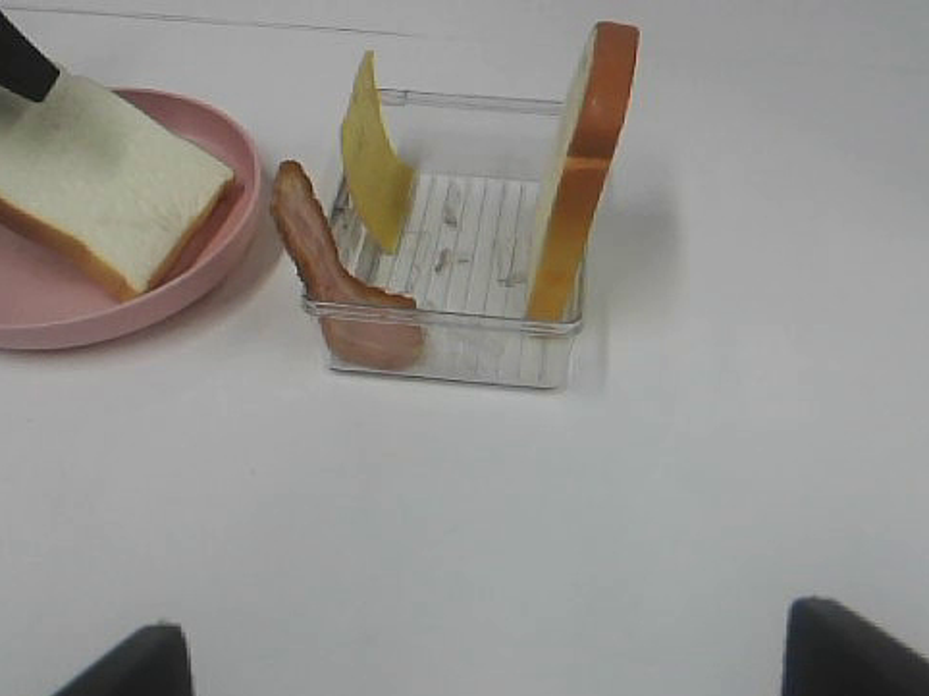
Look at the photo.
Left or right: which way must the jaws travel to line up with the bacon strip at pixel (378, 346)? Left.
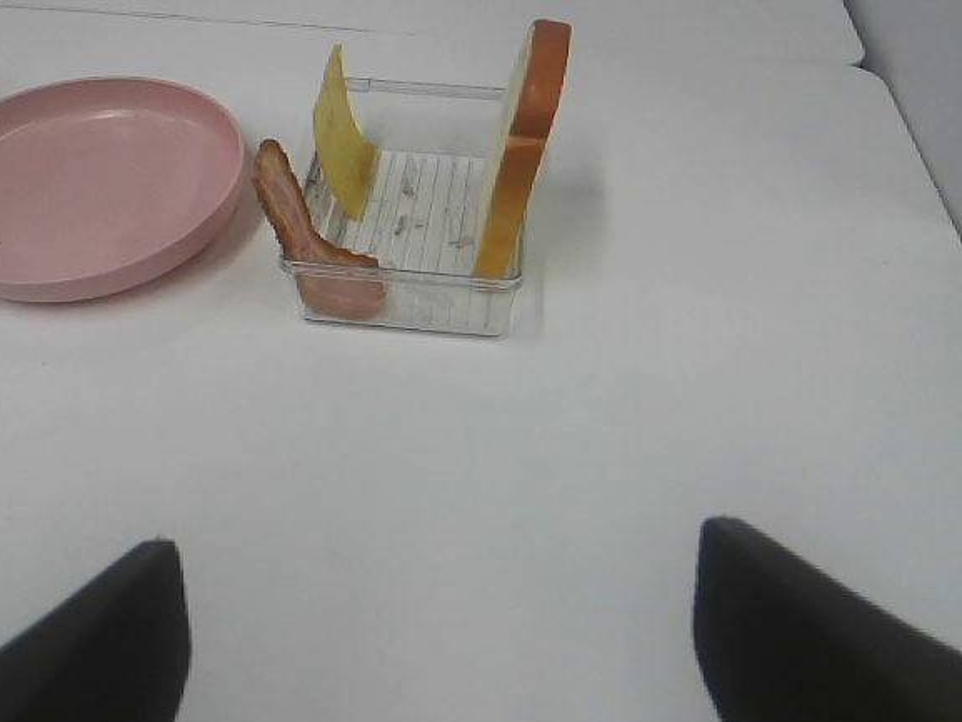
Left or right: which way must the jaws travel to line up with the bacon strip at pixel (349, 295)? Left.
